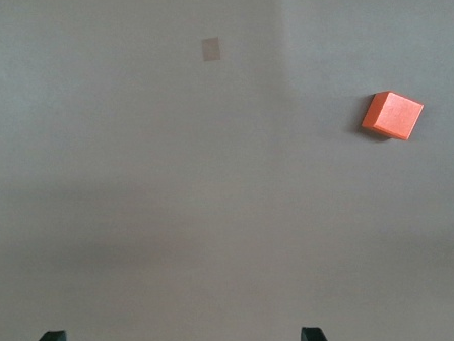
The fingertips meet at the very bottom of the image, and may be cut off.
What distance separates the orange cube at (392,115) from the camera? [cm] Number only.
Answer: 50
By how much, and which way, is the orange cube at (392,115) off to the side of the gripper? [cm]
Answer: right: 24
